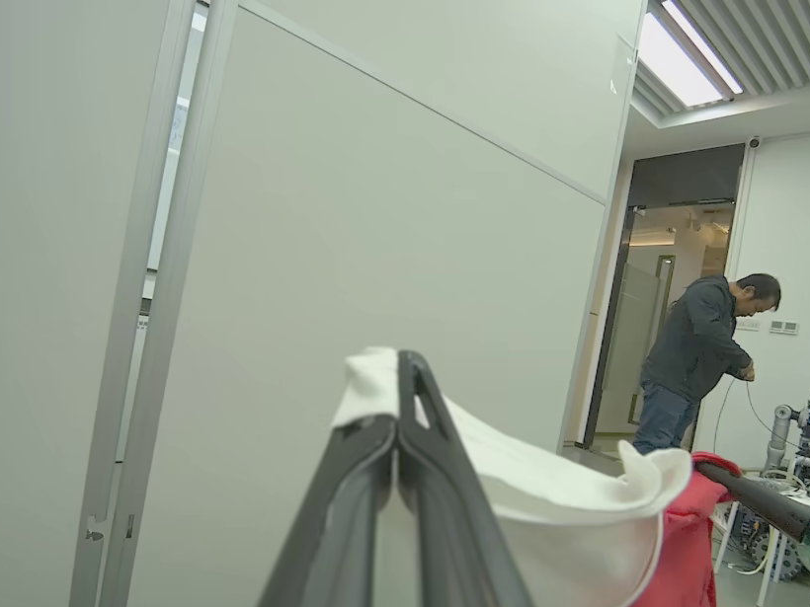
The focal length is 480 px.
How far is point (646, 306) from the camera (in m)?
4.005
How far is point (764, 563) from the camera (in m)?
2.246
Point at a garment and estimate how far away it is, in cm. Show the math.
Position in the image: (694, 353)
Edges: (682, 395), (730, 292)
Span in pixels = √((730 − 682)² + (395 − 292)²) = 114 px
True span ≈ 59.7 cm
Depth = focal length × true span ÷ span in pixels = 480 × 59.7 ÷ 114 = 251.4 cm
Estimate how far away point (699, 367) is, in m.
2.591
